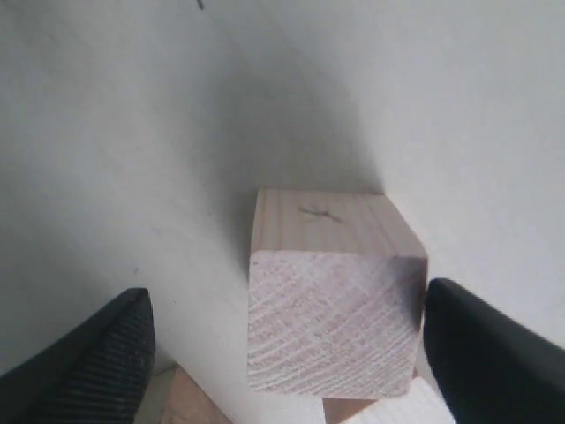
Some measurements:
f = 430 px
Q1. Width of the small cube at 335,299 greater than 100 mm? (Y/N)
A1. N.

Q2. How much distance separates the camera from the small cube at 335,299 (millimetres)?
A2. That's 121 mm.

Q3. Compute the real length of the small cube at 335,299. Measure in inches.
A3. 2.7 in end to end.

